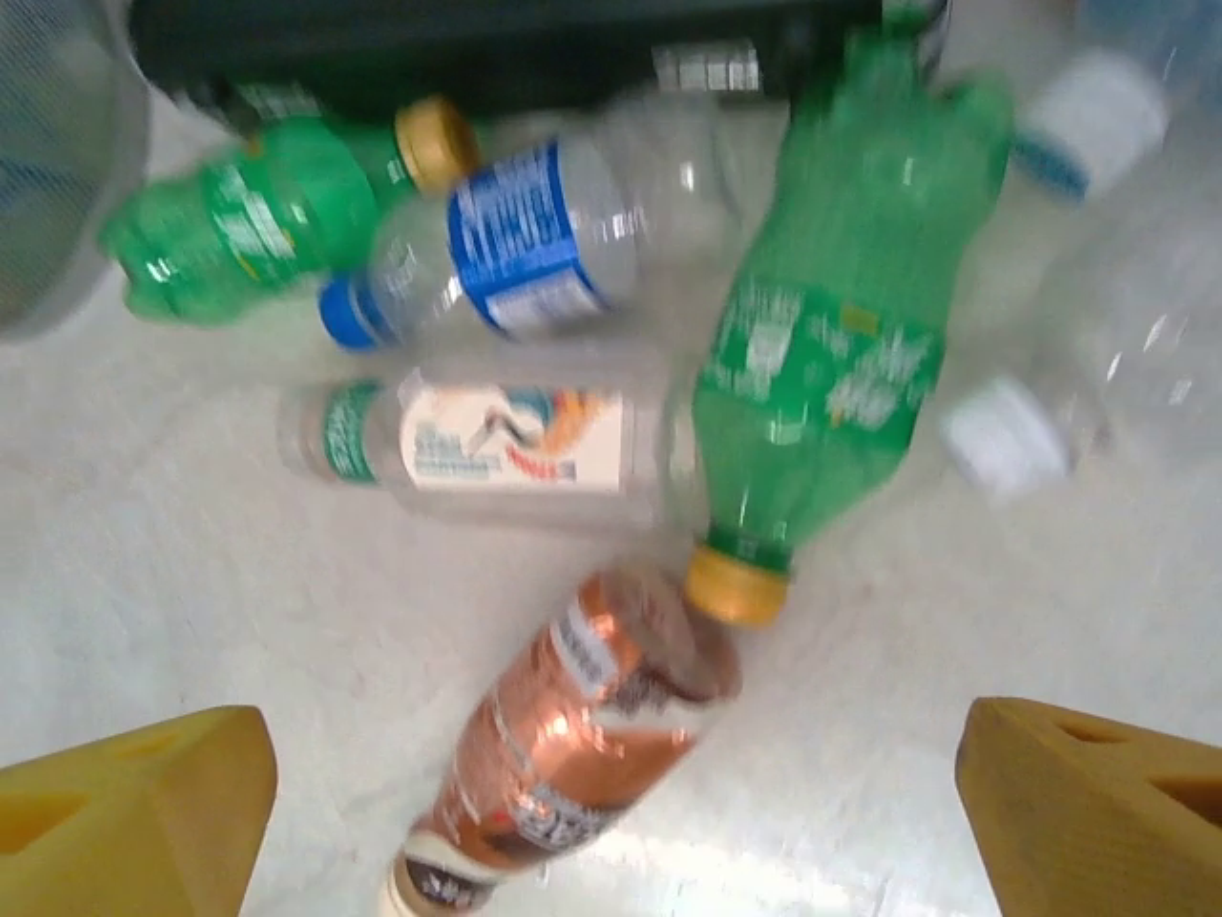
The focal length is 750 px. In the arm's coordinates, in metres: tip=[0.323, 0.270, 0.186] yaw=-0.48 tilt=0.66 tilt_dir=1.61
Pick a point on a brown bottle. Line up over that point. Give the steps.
Brown bottle: at (613, 692)
Spot straight below the gripper: (795, 613)
Gap right in the picture ≈ -0.041 m
Gap up in the picture ≈ -0.016 m
Picture right, in the arm's axes = (cos(yaw), sin(yaw)) = (cos(-0.48), sin(-0.48)) = (0.887, -0.462)
Picture up, in the arm's axes = (-sin(yaw), cos(yaw)) = (0.462, 0.887)
Move = gap right × picture right + gap up × picture up = -0.041 × (0.887, -0.462) + (-0.016) × (0.462, 0.887) = (-0.044, 0.005) m
Target = tip + move = (0.323, 0.270) + (-0.044, 0.005) = (0.279, 0.275) m
Distance to move = √((-0.044)² + 0.005²) = 0.044 m
Lined up already (within 0.02 m)? 0.044 ≥ 0.02, so no
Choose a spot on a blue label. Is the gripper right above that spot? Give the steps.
Blue label: at (524, 277)
Spot straight below the gripper: (795, 613)
Gap right in the picture ≈ -0.071 m
Gap up in the picture ≈ 0.106 m
Picture right, in the arm's axes = (cos(yaw), sin(yaw)) = (cos(-0.48), sin(-0.48)) = (0.887, -0.462)
Picture up, in the arm's axes = (-sin(yaw), cos(yaw)) = (0.462, 0.887)
Move = gap right × picture right + gap up × picture up = -0.071 × (0.887, -0.462) + 0.106 × (0.462, 0.887) = (-0.014, 0.127) m
Target = tip + move = (0.323, 0.270) + (-0.014, 0.127) = (0.309, 0.397) m
Distance to move = √((-0.014)² + 0.127²) = 0.128 m
Lined up (within 0.02 m)? 0.128 ≥ 0.02, so no
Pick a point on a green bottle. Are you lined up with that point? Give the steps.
Green bottle: at (825, 362)
Spot straight below the gripper: (795, 613)
Gap right in the picture ≈ 0.018 m
Gap up in the picture ≈ 0.069 m
Picture right, in the arm's axes = (cos(yaw), sin(yaw)) = (cos(-0.48), sin(-0.48)) = (0.887, -0.462)
Picture up, in the arm's axes = (-sin(yaw), cos(yaw)) = (0.462, 0.887)
Move = gap right × picture right + gap up × picture up = 0.018 × (0.887, -0.462) + 0.069 × (0.462, 0.887) = (0.048, 0.053) m
Target = tip + move = (0.323, 0.270) + (0.048, 0.053) = (0.371, 0.323) m
Distance to move = √(0.048² + 0.053²) = 0.072 m
Lined up (within 0.02 m)? 0.072 ≥ 0.02, so no
